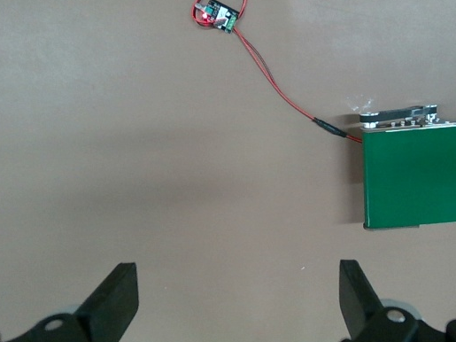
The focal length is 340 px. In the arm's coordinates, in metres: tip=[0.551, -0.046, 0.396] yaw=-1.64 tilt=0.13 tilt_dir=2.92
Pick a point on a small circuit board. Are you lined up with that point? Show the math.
Small circuit board: pixel (218, 14)
Going straight down, the gripper lands at: (260, 124)
Gap right in the image ≈ -0.062 m
Gap up in the image ≈ 0.170 m
Image right, in the arm's axes = (cos(yaw), sin(yaw)) = (cos(-1.64), sin(-1.64)) = (-0.069, -0.998)
Image up, in the arm's axes = (-sin(yaw), cos(yaw)) = (0.998, -0.069)
Move = gap right * image right + gap up * image up = -0.062 * (-0.069, -0.998) + 0.170 * (0.998, -0.069) = (0.174, 0.050) m
New position = tip + move = (0.551, -0.046) + (0.174, 0.050) = (0.725, 0.004) m
Distance to move = sqrt(0.174^2 + 0.050^2) = 0.181 m
Lined up (within 0.02 m)? 0.181 >= 0.02, so no
